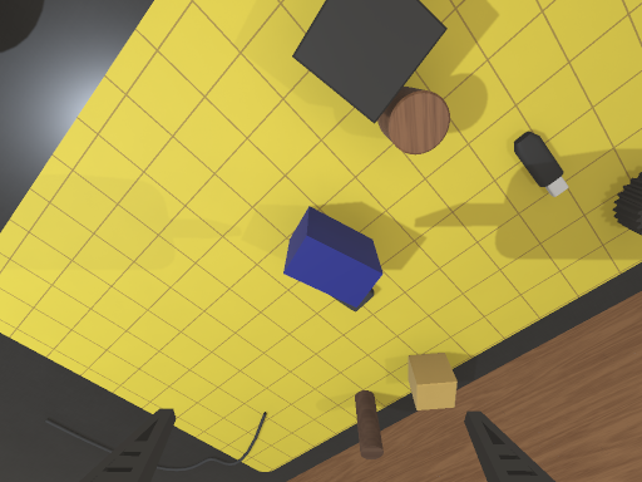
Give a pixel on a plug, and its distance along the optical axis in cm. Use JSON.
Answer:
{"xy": [539, 162], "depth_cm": 20.9}

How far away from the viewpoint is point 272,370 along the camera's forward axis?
31.1 centimetres

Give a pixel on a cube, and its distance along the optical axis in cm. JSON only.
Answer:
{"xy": [431, 382], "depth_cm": 27.3}

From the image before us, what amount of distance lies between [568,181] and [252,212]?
22.1cm

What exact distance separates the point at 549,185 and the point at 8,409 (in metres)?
0.538

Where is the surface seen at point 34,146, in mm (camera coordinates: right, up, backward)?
(-188, 62, -214)

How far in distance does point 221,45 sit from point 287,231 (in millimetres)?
123

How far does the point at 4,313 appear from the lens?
0.279 metres

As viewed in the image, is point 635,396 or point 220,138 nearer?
point 220,138

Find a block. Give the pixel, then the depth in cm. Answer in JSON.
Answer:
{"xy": [332, 257], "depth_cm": 19.9}

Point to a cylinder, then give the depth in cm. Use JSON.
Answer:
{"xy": [415, 121], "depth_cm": 16.8}

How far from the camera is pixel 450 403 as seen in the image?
28.3 centimetres

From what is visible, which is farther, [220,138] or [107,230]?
[107,230]

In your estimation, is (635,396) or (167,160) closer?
(167,160)

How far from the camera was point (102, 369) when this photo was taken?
1.020 ft

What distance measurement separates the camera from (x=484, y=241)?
24.6 centimetres

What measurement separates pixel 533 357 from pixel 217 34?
26.85 inches

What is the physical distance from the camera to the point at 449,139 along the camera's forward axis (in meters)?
0.212

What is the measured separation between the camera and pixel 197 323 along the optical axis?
0.284 metres

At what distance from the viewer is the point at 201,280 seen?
0.263m

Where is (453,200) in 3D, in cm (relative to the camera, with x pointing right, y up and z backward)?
(9.4, 2.9, -23.1)
